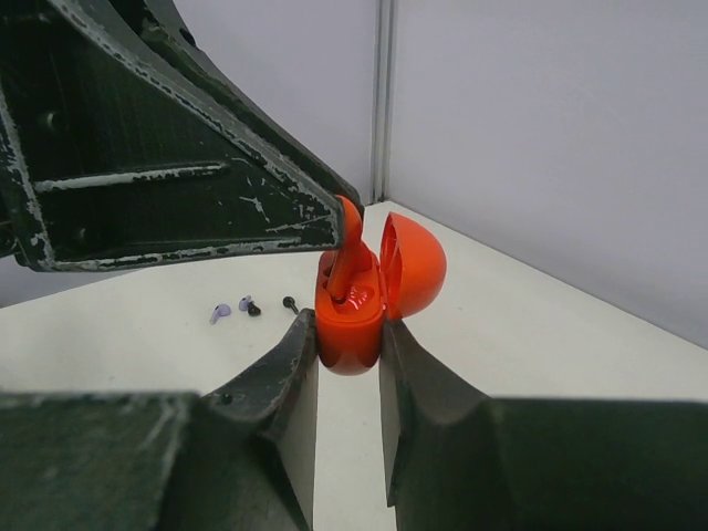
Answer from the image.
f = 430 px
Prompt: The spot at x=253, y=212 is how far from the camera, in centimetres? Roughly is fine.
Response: Approx. 12 centimetres

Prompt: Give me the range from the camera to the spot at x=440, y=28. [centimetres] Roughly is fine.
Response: Approx. 71 centimetres

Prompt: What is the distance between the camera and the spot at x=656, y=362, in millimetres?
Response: Approx. 487 millimetres

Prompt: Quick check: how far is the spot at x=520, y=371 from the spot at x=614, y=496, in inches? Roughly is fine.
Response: Approx. 19 inches

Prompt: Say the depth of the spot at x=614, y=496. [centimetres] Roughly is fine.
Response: Approx. 3 centimetres

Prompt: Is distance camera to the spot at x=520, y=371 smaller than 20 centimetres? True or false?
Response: False

